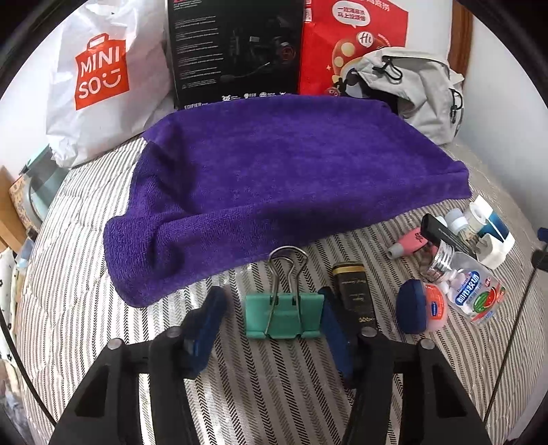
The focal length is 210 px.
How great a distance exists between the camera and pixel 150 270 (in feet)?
0.347

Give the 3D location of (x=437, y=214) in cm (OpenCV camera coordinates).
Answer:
(17.7, -2.4, 17.0)

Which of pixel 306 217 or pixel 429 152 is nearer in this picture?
pixel 306 217

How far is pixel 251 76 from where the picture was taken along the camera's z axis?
0.888 ft

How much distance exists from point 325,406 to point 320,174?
184 millimetres

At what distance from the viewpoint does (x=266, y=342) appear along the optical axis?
10.9cm

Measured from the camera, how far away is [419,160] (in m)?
0.224

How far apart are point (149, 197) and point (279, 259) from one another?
0.098 metres

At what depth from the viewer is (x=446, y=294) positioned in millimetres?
119

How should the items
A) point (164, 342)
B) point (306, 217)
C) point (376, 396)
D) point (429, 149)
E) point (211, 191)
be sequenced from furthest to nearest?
point (429, 149)
point (211, 191)
point (306, 217)
point (164, 342)
point (376, 396)

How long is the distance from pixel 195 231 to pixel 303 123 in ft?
0.750

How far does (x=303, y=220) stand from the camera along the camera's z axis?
12.8 centimetres

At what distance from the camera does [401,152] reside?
232 mm

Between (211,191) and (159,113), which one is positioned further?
(159,113)

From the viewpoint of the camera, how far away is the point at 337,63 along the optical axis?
0.253 meters

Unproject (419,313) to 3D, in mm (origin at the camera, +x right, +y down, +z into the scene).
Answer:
(90, 46, 98)

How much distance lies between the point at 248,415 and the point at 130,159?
0.303m

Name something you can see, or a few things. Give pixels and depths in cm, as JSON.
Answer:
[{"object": "green binder clip", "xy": [283, 317], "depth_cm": 10.6}]
